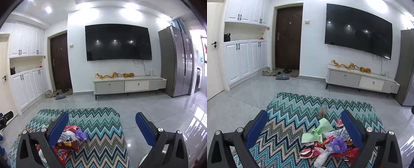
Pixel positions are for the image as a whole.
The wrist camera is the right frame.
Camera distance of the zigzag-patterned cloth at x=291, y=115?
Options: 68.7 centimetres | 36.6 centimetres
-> 36.6 centimetres
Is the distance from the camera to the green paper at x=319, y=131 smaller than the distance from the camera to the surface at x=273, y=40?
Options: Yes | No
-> Yes
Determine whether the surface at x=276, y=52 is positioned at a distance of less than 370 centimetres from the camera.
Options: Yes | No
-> Yes
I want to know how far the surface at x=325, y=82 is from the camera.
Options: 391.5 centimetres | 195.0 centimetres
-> 195.0 centimetres
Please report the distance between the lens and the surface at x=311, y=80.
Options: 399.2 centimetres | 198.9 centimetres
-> 198.9 centimetres
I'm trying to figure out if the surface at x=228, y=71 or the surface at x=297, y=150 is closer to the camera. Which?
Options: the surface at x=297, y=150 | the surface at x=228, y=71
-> the surface at x=297, y=150
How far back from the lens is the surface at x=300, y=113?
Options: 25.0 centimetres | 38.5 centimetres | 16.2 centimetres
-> 38.5 centimetres
